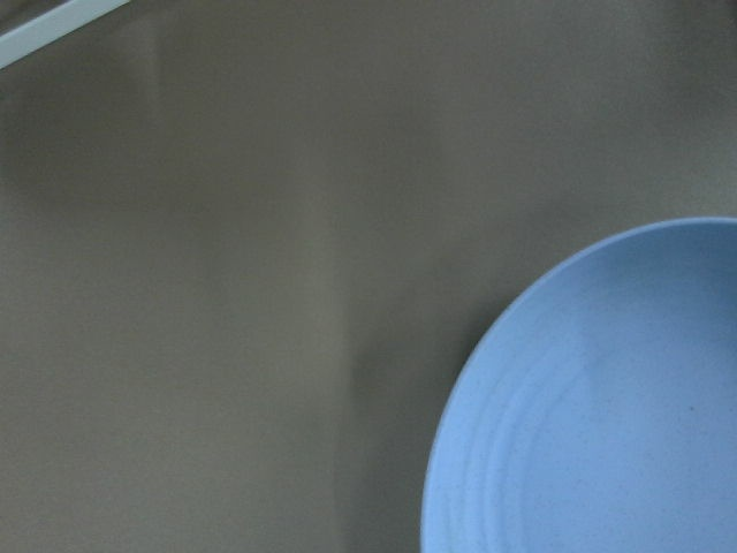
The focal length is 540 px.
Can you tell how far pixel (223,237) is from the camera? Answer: 21.7 cm
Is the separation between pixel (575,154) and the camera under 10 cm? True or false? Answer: False
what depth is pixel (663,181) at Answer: 23.3 cm
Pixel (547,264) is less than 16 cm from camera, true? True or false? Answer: False
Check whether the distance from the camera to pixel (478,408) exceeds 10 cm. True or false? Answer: True
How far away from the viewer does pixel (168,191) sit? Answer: 21.7 cm
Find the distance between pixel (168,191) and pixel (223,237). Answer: 2.9 cm
